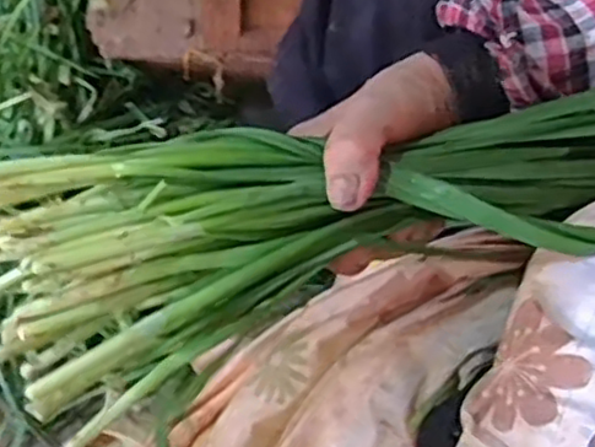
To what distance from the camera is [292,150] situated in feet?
1.16

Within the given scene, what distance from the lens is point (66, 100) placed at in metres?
0.82

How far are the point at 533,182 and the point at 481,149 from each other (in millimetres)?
30

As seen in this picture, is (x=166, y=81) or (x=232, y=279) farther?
(x=166, y=81)

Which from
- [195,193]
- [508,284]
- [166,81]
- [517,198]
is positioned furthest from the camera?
[166,81]

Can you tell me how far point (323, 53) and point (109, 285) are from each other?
0.30 metres

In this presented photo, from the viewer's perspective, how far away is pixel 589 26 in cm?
39.8

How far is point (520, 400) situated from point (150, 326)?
155 millimetres

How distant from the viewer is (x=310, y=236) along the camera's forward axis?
347 mm

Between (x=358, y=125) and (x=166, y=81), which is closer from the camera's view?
(x=358, y=125)

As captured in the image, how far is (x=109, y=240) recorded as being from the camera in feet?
1.03

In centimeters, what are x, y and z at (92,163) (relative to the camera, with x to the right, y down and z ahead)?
(-8.7, -2.5, 33.3)

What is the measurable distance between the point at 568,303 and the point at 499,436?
0.201 feet

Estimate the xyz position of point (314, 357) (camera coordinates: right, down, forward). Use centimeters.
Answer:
(1.1, 8.6, 50.5)

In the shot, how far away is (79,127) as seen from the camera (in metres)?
0.81

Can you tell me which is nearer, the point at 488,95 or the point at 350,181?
the point at 350,181

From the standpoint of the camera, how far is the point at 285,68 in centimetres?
75.5

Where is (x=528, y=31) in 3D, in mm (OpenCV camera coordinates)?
(114, -95, 402)

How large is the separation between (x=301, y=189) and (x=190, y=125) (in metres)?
0.58

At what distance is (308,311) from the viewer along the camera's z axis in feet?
1.82

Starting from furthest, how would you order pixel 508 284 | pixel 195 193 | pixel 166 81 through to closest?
pixel 166 81
pixel 508 284
pixel 195 193

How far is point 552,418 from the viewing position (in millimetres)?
313

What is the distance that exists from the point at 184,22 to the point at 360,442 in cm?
50.0
